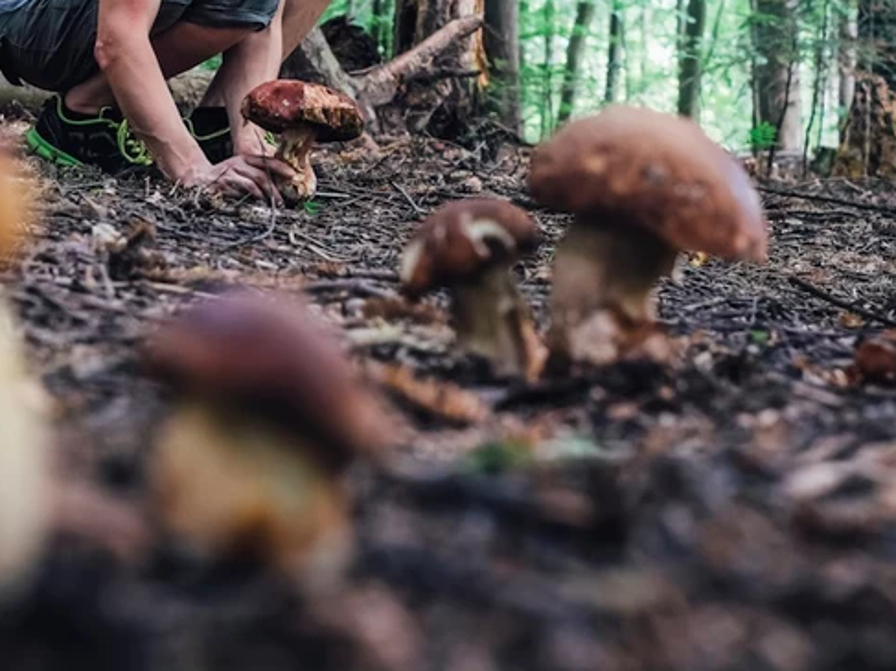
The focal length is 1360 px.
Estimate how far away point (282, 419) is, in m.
1.57
